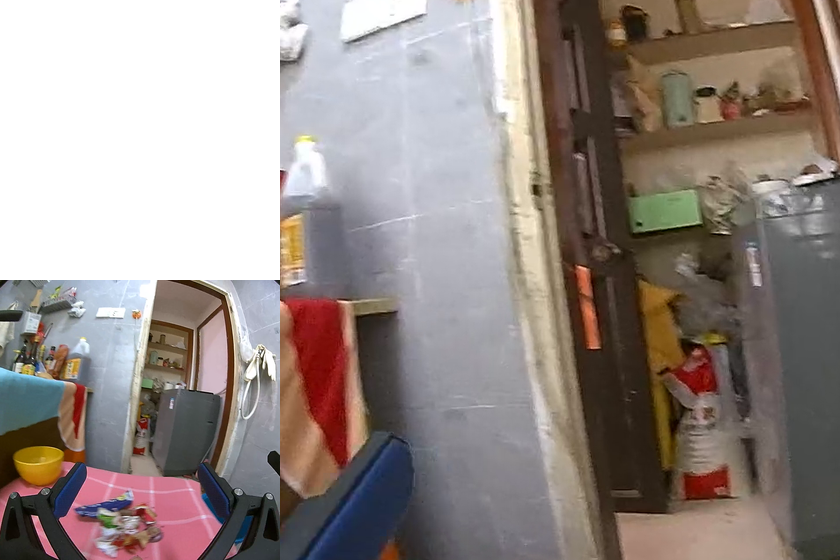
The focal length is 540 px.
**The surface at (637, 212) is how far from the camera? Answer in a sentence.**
It's roughly 1.84 m from the lens.

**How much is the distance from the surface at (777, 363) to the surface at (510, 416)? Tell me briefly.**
About 0.58 m apart.

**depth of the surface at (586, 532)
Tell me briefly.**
Approximately 0.76 m.

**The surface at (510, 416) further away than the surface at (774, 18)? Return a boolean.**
false

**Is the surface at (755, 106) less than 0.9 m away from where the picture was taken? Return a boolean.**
false

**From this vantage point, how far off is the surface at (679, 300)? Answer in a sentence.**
The camera is 1.69 m from the surface at (679, 300).

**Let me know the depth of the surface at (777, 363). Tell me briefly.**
Roughly 1.03 m from the viewpoint.

